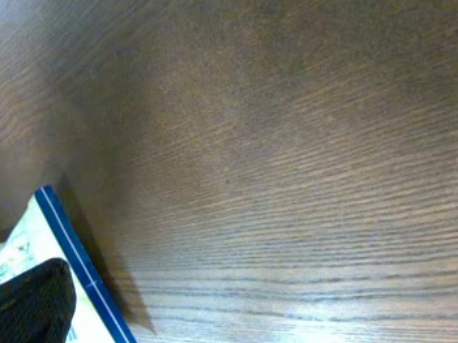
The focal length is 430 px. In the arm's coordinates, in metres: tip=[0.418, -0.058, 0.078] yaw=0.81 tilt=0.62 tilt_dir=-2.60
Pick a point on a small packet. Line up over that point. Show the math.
Small packet: pixel (41, 240)
Going straight down, the gripper lands at: (405, 168)
Error right in the image: about -0.259 m
Error up in the image: about -0.110 m
Image right, in the arm's axes = (cos(yaw), sin(yaw)) = (cos(0.81), sin(0.81)) = (0.689, 0.724)
Image up, in the arm's axes = (-sin(yaw), cos(yaw)) = (-0.724, 0.689)
Move = error right * image right + error up * image up = -0.259 * (0.689, 0.724) + (-0.110) * (-0.724, 0.689) = (-0.099, -0.263) m
Goal = tip + move = (0.418, -0.058) + (-0.099, -0.263) = (0.319, -0.321) m
Distance to move = sqrt((-0.099)^2 + (-0.263)^2) = 0.281 m
Already lined up (within 0.02 m)? 0.281 >= 0.02, so no
